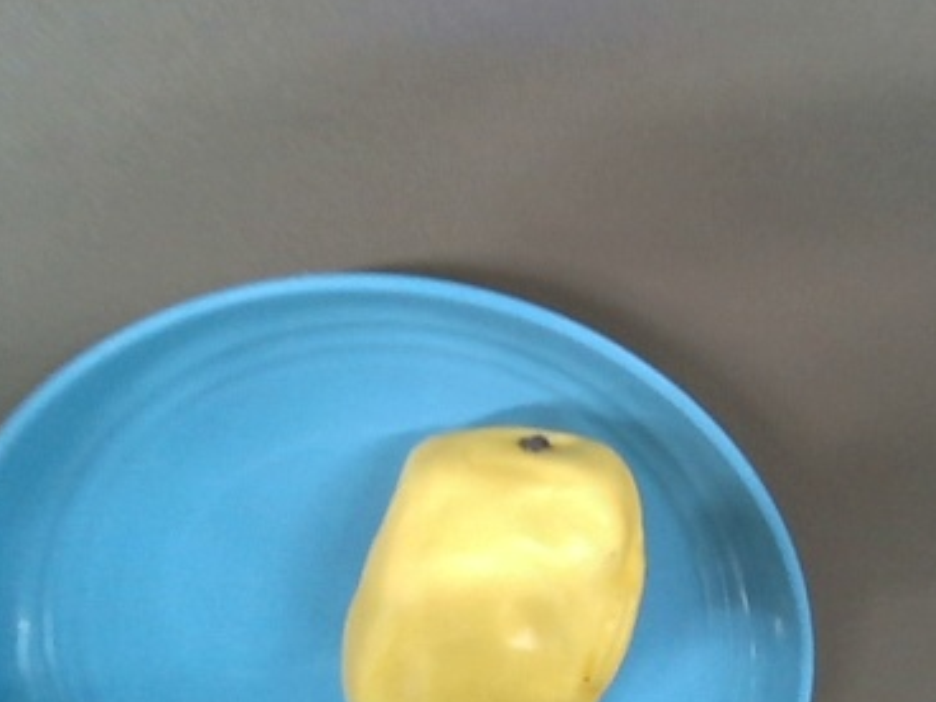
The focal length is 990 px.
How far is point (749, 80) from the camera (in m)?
0.207
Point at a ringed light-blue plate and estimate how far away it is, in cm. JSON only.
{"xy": [87, 619], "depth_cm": 23.3}
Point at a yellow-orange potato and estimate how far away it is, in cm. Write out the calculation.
Position in the image: (494, 614)
Edge pixels: (365, 564), (624, 657)
Size in pixels = sqrt((624 - 365)^2 + (657 - 564)^2) = 275 px
True size: about 5.9 cm
Depth = focal length * true size / size in pixels = 990 * 5.9 / 275 = 21.2 cm
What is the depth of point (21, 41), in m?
0.196
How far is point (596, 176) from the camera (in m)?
0.212
